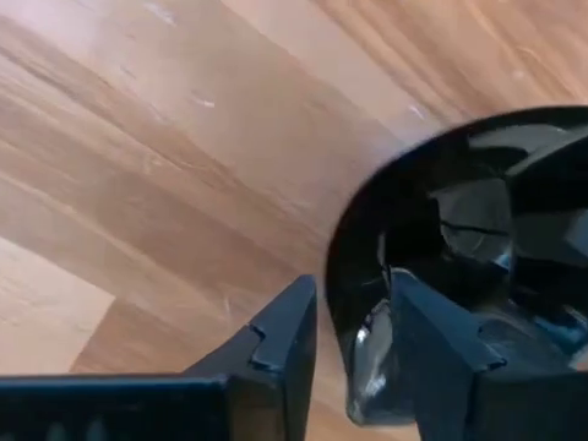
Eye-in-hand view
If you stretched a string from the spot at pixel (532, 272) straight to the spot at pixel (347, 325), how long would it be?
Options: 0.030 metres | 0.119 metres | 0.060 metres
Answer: 0.060 metres
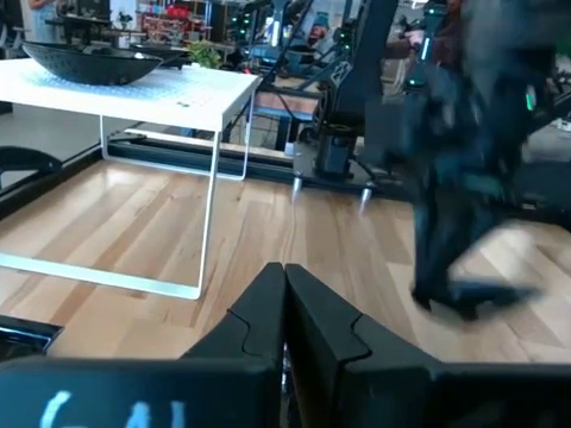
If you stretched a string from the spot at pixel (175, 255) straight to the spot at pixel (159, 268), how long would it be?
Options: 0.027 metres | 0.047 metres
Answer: 0.027 metres
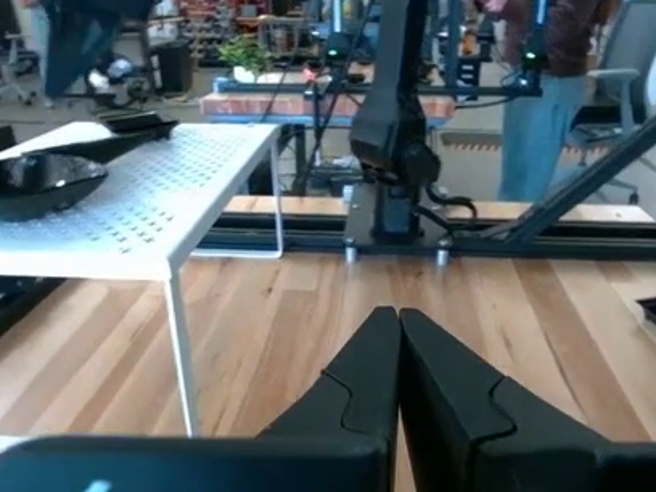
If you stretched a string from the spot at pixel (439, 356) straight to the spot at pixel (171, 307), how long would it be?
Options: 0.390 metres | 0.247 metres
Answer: 0.247 metres
